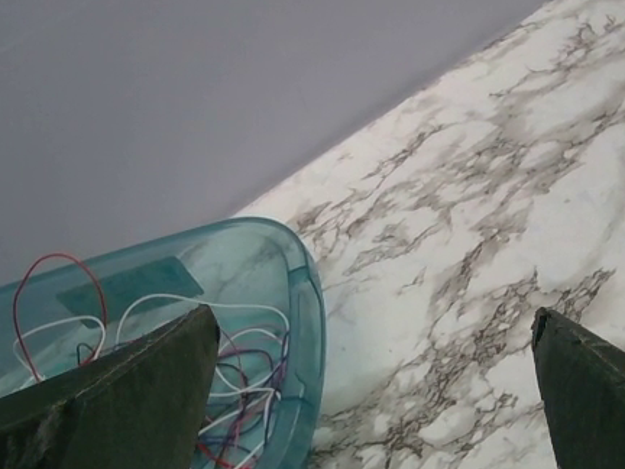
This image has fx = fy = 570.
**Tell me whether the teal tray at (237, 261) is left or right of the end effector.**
left

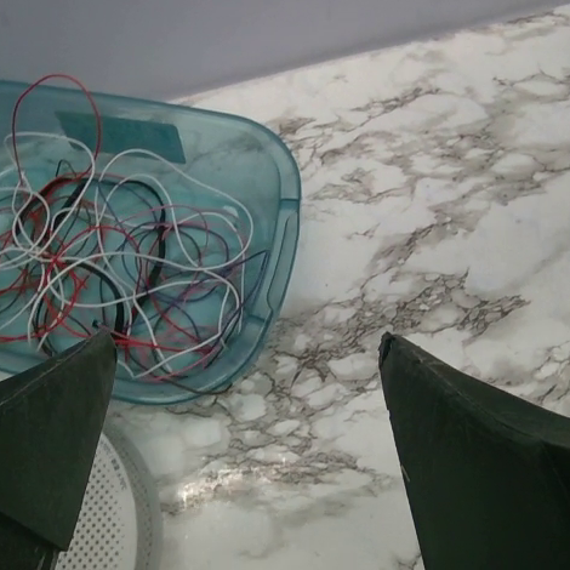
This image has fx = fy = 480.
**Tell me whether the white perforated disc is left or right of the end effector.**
left

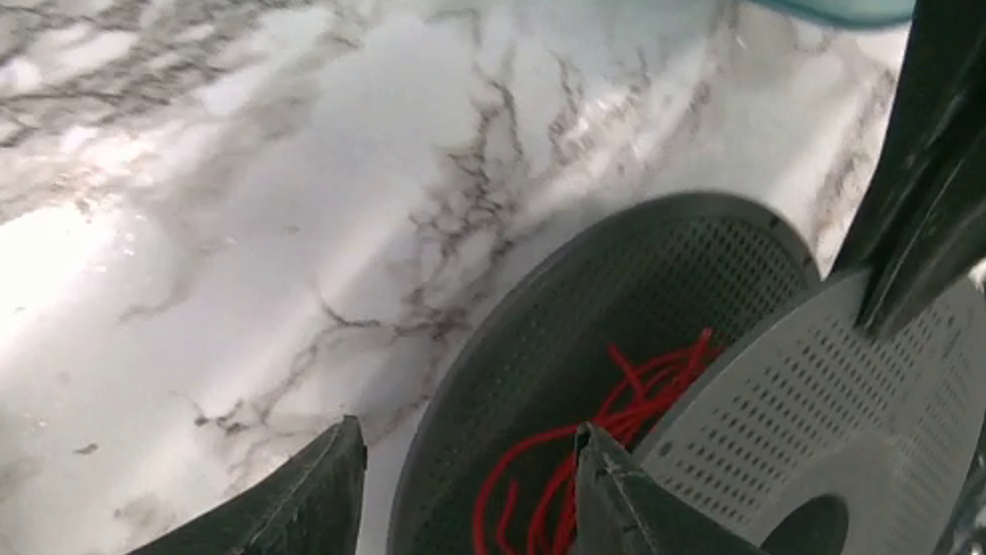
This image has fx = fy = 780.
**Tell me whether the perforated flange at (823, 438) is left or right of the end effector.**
right

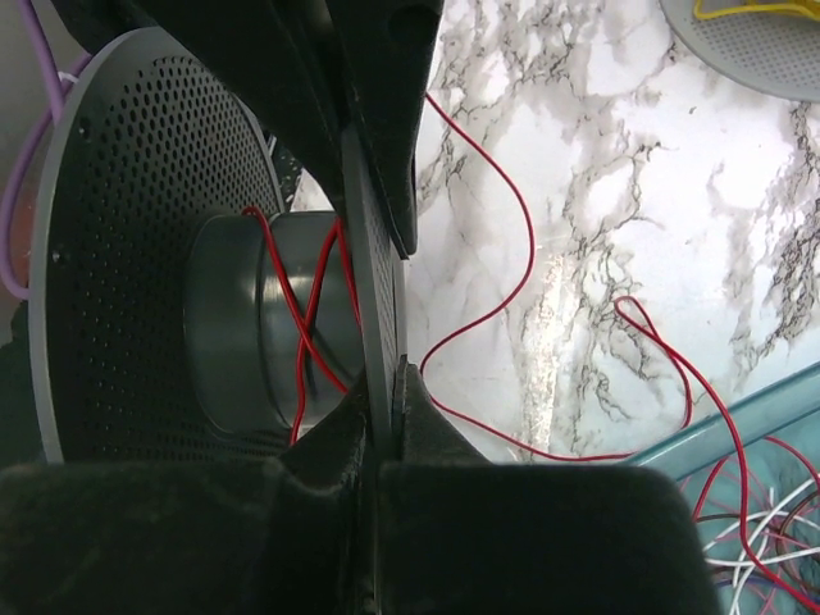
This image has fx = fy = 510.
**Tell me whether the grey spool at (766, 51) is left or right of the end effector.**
right

